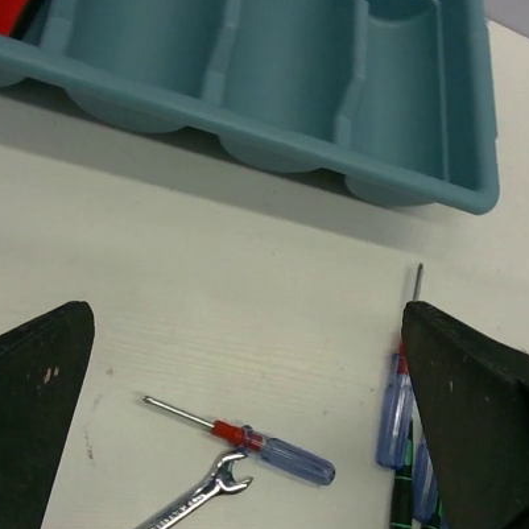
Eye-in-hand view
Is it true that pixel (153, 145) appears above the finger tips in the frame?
Yes.

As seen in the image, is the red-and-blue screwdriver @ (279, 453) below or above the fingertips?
In the image, the red-and-blue screwdriver @ (279, 453) is below the fingertips.

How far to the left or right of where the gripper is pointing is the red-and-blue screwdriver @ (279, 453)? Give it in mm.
Estimate: 16 mm to the right.

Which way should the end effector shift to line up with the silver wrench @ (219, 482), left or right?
Left.

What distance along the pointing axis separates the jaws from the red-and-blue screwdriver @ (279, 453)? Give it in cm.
Still 4.5 cm.

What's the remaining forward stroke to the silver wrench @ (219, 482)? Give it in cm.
2.4 cm in the pointing direction.

